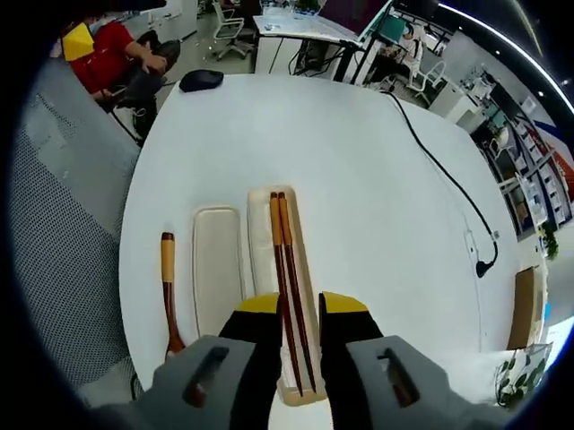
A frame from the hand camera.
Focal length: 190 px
[request] From where this photo was taken, how far away is the wooden spoon (centimeters)? Answer in a sentence.
[reply] From where the picture was taken, the wooden spoon is about 15.9 centimetres away.
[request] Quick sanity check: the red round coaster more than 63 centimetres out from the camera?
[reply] This image doesn't seem to have a red round coaster in it.
[request] What's the distance between the long beige cutlery case tray at pixel x=260, y=224 and the spot at pixel x=339, y=305 (centimeters)? Answer in a sentence.
[reply] In the real scene, the long beige cutlery case tray at pixel x=260, y=224 and the spot at pixel x=339, y=305 are separated by 13.4 centimetres, point to point.
